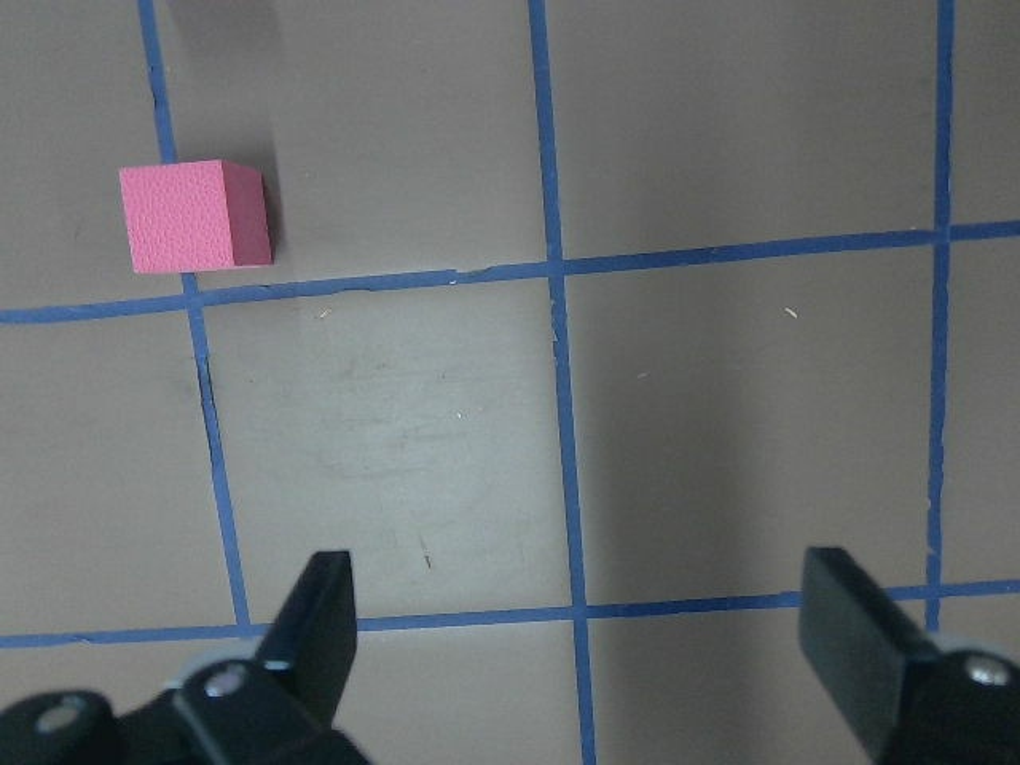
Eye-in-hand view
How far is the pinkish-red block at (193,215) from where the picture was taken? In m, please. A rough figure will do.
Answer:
Around 0.43 m.
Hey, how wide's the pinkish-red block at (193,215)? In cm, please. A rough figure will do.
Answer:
Best guess: 8 cm.
